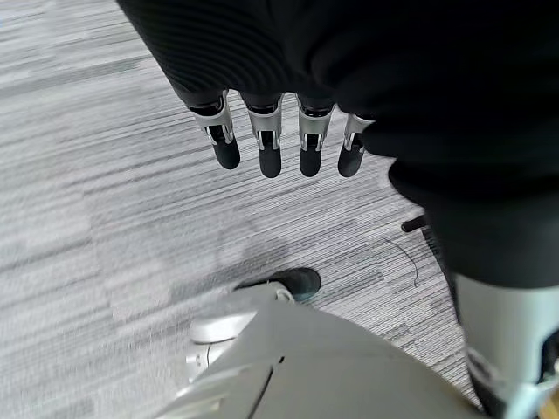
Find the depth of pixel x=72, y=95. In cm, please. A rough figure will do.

57

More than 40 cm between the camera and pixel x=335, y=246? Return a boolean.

true

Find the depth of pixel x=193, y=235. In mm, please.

543

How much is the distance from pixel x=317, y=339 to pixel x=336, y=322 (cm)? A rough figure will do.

3

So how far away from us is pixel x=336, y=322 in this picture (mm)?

163

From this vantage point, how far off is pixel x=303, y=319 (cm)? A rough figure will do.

18

